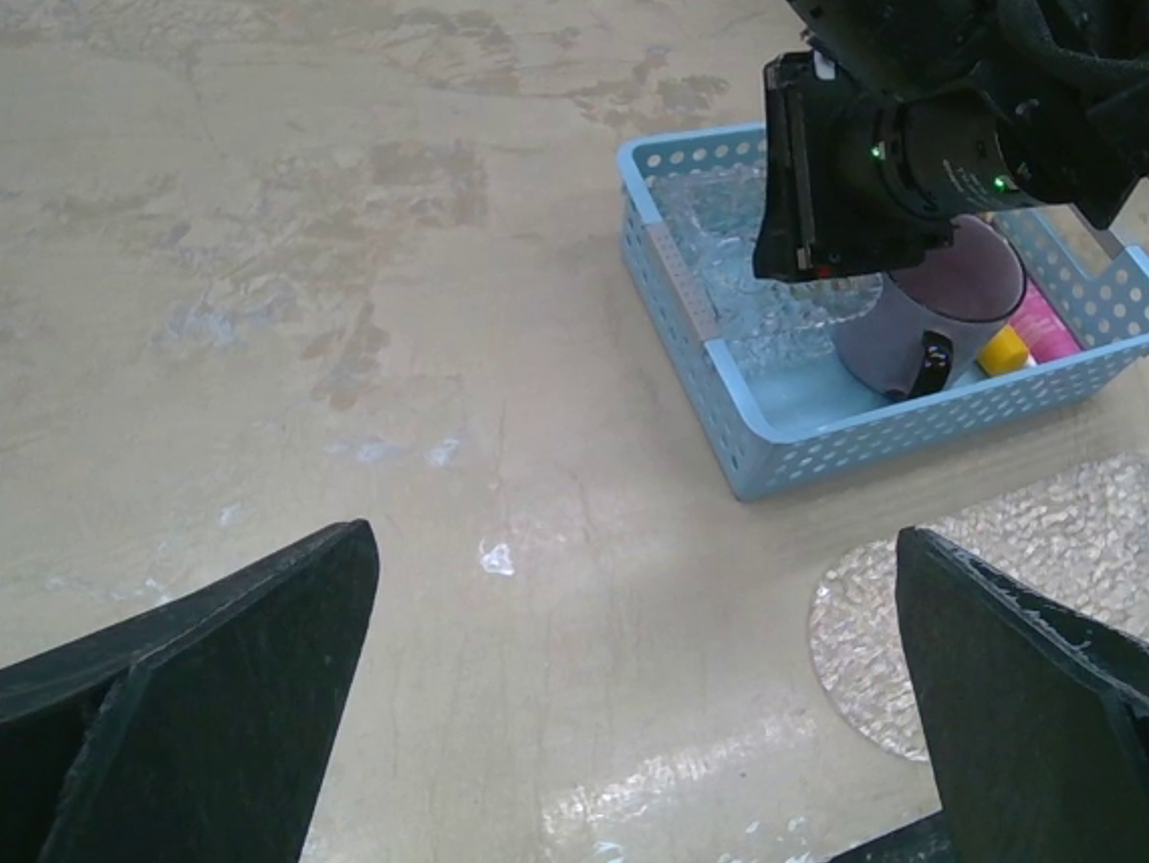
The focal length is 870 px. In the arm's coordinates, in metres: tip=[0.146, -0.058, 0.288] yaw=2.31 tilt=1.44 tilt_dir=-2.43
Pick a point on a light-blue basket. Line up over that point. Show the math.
Light-blue basket: pixel (769, 442)
Where the gripper would land: (551, 811)
Offset right in the image ≈ 0.087 m
Offset up in the image ≈ 0.151 m
Image right, in the arm's axes = (cos(yaw), sin(yaw)) = (cos(2.31), sin(2.31)) = (-0.674, 0.739)
Image up, in the arm's axes = (-sin(yaw), cos(yaw)) = (-0.739, -0.674)
Move = offset right * image right + offset up * image up = 0.087 * (-0.674, 0.739) + 0.151 * (-0.739, -0.674) = (-0.170, -0.037) m
Target = tip + move = (0.146, -0.058) + (-0.170, -0.037) = (-0.024, -0.095) m
Length of the move = sqrt((-0.170)^2 + (-0.037)^2) = 0.174 m
Lined up already (within 0.02 m)? 0.174 >= 0.02, so no
